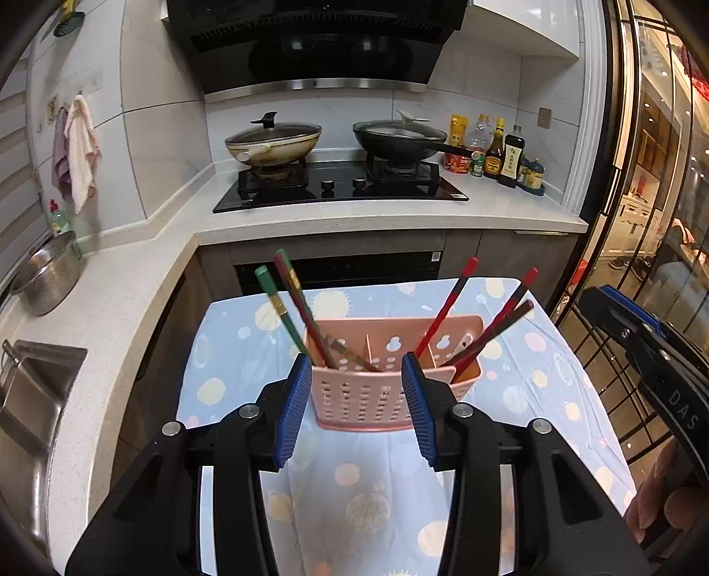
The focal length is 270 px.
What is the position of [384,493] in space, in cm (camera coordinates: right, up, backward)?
(3.4, -23.7, -24.7)

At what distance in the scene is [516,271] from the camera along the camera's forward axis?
33.77 inches

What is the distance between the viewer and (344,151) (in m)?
1.05

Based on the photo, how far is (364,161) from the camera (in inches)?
41.38

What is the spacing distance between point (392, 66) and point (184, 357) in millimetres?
1138

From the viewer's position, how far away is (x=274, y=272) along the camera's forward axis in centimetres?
72.8

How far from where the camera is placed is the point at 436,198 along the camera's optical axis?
29.58 inches

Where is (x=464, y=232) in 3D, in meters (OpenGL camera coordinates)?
(0.310, 0.156, -0.724)

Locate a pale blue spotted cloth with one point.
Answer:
(523,390)

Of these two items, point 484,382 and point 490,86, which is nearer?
point 484,382

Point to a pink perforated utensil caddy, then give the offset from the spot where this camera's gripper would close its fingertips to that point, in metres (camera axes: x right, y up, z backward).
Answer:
(390,386), offset (0.033, -0.056, -0.107)

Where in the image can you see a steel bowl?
(47, 279)

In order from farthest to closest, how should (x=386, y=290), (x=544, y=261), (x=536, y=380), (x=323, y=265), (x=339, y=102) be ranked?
1. (x=339, y=102)
2. (x=544, y=261)
3. (x=323, y=265)
4. (x=386, y=290)
5. (x=536, y=380)

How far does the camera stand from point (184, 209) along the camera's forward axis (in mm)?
710

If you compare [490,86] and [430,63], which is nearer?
[430,63]

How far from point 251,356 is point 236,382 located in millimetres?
51

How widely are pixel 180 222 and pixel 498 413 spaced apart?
0.85 meters

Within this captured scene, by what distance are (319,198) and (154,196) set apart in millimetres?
483

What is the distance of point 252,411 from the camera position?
75mm

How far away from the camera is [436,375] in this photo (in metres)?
0.23
